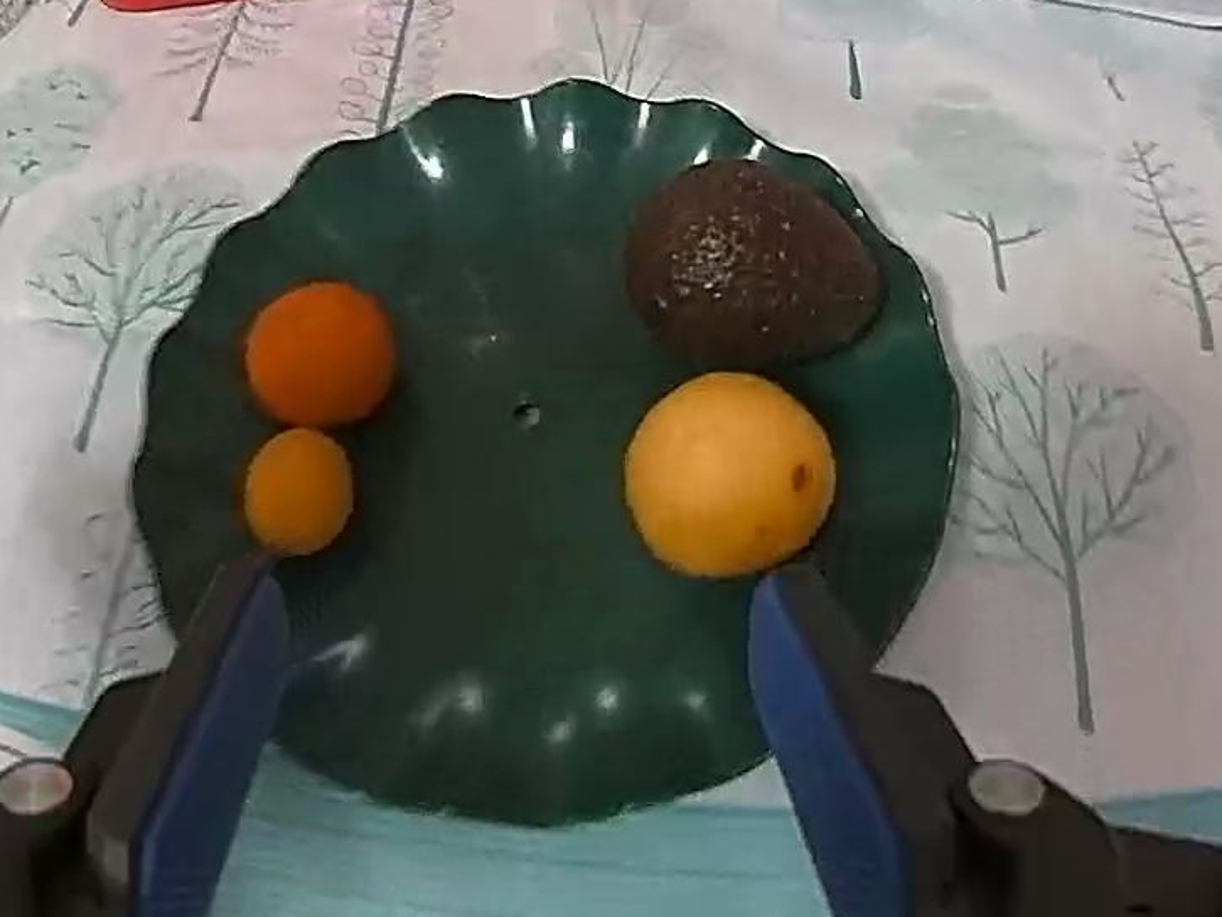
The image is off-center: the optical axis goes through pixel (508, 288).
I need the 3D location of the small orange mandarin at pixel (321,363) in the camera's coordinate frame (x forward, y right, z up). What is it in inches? (11.6, -2.2, -0.5)
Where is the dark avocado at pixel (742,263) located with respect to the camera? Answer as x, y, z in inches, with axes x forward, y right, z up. (10.7, 2.4, 0.6)
